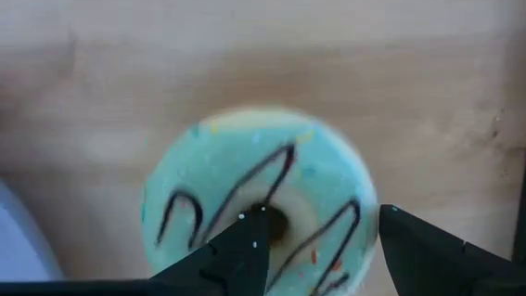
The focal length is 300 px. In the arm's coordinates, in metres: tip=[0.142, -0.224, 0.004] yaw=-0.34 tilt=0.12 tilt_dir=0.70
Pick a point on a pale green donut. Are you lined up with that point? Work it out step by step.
Pale green donut: at (311, 187)
Spot straight below the gripper: (324, 216)
Error right in the image ≈ -0.006 m
Error up in the image ≈ 0.015 m
Image right, in the arm's axes = (cos(yaw), sin(yaw)) = (cos(-0.34), sin(-0.34)) = (0.943, -0.333)
Image up, in the arm's axes = (-sin(yaw), cos(yaw)) = (0.333, 0.943)
Move = error right × image right + error up × image up = -0.006 × (0.943, -0.333) + 0.015 × (0.333, 0.943) = (-0.001, 0.016) m
Goal = tip + move = (0.142, -0.224) + (-0.001, 0.016) = (0.141, -0.208) m
Length of the move = √((-0.001)² + 0.016²) = 0.016 m
Lined up (within 0.02 m)? 0.016 < 0.02, so yes
